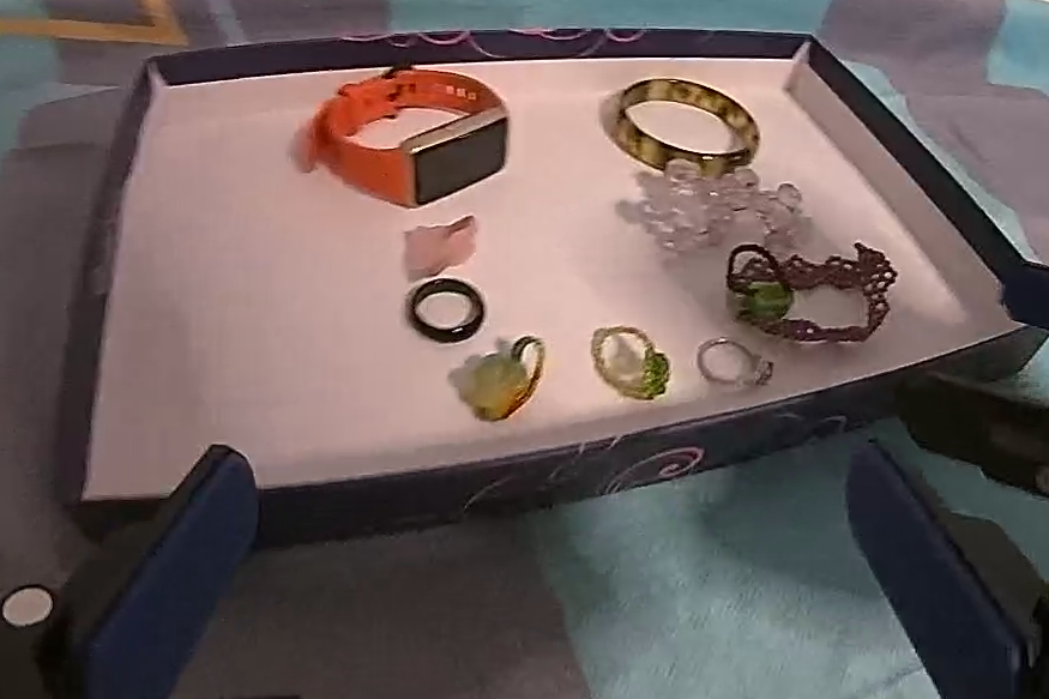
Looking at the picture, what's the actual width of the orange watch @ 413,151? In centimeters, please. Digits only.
7.0
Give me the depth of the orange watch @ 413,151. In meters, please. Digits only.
0.230
